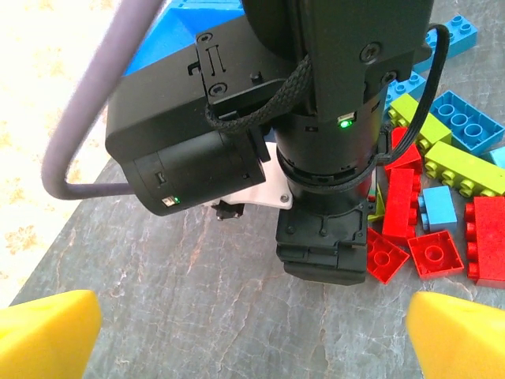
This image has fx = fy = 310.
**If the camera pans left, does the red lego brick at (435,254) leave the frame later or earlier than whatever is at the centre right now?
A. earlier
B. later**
A

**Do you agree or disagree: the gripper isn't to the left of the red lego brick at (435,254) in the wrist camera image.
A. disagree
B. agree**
A

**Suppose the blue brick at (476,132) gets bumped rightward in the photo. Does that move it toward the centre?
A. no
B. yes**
A

